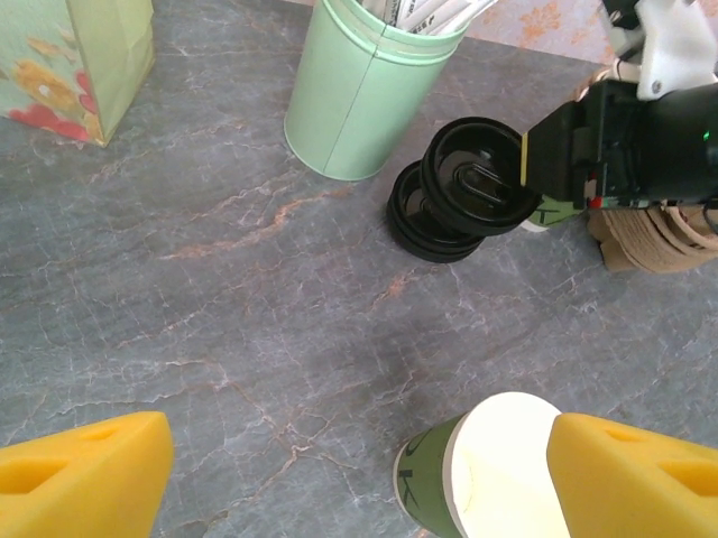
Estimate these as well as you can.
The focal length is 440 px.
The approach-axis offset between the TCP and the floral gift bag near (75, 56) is 229 mm.
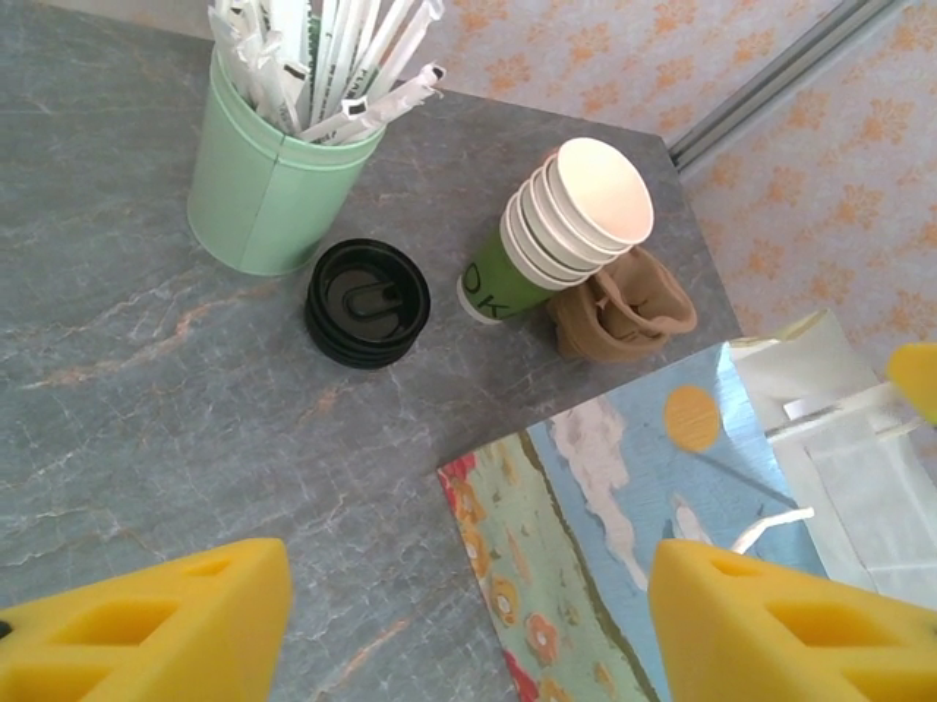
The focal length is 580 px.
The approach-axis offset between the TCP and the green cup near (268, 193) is 297 mm.
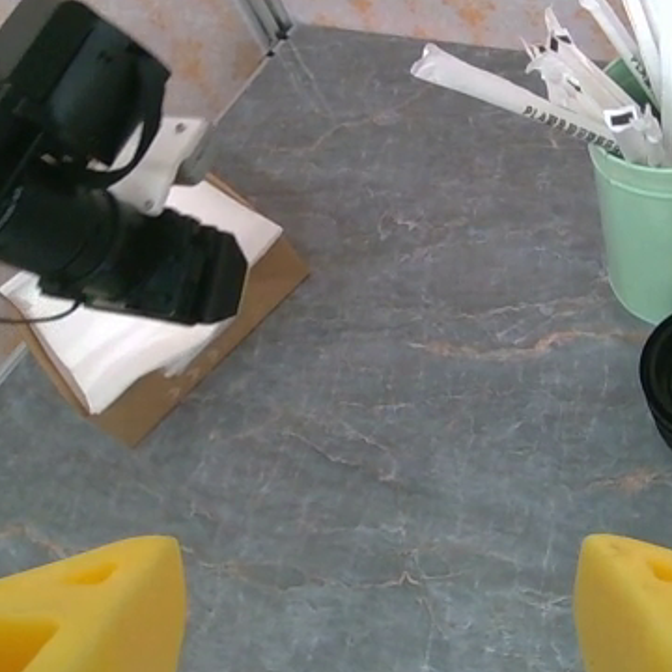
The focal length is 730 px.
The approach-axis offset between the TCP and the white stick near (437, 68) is 241 mm.
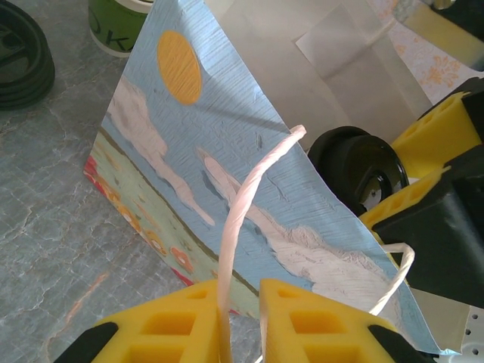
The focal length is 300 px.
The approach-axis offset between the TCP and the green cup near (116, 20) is 279 mm.
